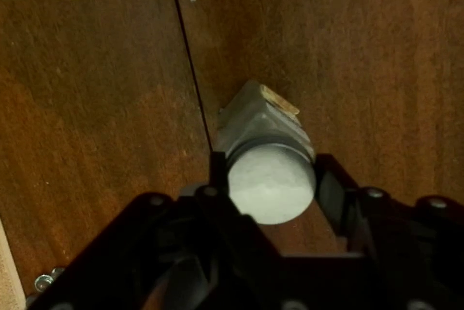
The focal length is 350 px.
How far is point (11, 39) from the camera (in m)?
0.26
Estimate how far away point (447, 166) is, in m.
0.28
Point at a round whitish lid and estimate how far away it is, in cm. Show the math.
Location: (271, 171)
Endpoints: (272, 144), (272, 224)
Apparent size = 224 - 144 = 80 px
Actual size ~ 3.9 cm
Distance = focal length * actual size / apparent size = 350 * 3.9 / 80 = 17.1 cm
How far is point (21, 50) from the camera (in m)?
0.26
